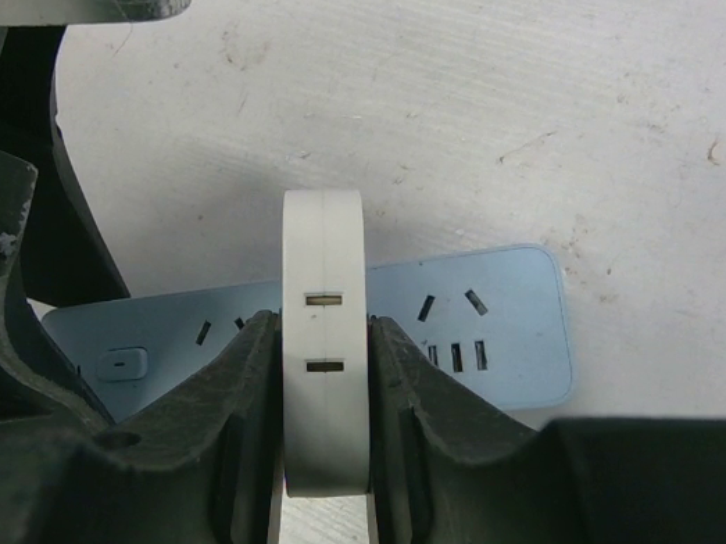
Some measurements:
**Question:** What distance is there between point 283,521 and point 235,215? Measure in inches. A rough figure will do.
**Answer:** As the crow flies, point 283,521 to point 235,215 is 4 in.

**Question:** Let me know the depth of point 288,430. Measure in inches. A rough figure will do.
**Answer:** The distance from the camera to point 288,430 is 5 in.

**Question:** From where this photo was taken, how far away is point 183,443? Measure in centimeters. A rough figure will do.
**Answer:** Point 183,443 is at a depth of 7 cm.

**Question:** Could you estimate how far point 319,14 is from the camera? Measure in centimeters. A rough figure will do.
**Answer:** Relative to the camera, point 319,14 sits at a depth of 24 cm.

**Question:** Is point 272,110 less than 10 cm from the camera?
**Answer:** No.

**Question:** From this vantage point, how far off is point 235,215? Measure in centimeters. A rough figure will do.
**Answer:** In this image, the depth of point 235,215 is roughly 23 cm.

